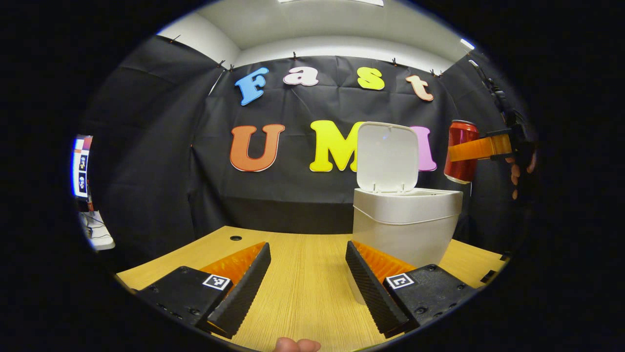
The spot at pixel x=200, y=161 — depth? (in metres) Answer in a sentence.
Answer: Measured from the camera, the spot at pixel x=200, y=161 is 0.63 meters away.
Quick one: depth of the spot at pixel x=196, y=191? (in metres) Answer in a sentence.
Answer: The spot at pixel x=196, y=191 has a depth from the camera of 0.64 meters.
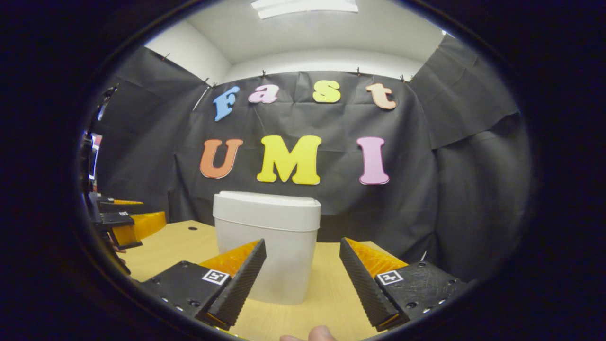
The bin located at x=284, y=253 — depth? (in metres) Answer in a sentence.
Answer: Measured from the camera, the bin located at x=284, y=253 is 0.23 meters away.
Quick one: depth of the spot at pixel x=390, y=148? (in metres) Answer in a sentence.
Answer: The spot at pixel x=390, y=148 has a depth from the camera of 0.73 meters.
